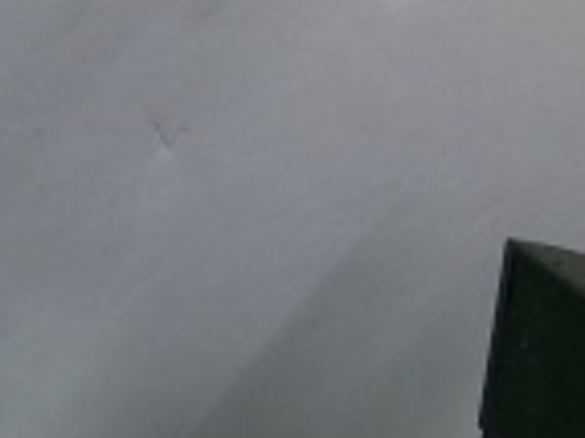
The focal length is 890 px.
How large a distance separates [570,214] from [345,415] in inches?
1.59

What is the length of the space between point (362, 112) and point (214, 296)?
32 millimetres

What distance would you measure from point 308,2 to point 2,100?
0.04 meters

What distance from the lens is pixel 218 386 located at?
5.03 inches

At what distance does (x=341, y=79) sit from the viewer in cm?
12.3

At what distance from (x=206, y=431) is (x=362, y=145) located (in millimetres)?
46

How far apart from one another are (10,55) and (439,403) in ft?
0.25

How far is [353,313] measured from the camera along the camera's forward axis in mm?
128

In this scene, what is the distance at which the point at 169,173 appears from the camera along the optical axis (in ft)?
0.40

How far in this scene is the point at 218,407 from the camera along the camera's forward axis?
0.13 metres

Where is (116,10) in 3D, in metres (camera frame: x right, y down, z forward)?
(-0.024, -0.029, 0.120)

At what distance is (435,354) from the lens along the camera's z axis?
0.13 meters

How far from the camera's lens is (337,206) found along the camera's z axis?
126 mm

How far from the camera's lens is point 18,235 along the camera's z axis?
12.3 cm

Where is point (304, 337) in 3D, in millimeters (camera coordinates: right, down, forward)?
(1, 17, 128)

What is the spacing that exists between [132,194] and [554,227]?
5.7 centimetres

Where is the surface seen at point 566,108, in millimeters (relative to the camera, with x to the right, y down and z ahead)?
(34, -14, 126)

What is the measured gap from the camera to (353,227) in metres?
0.13
